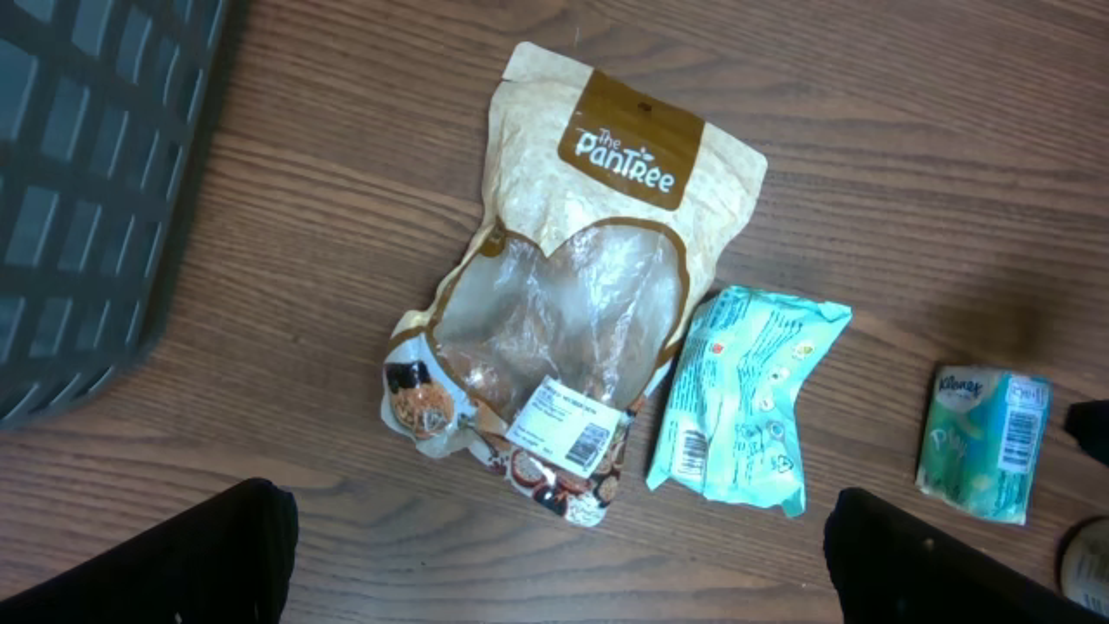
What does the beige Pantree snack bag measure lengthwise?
0.209 meters
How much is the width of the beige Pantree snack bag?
0.119 meters
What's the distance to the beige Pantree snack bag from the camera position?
0.276 meters
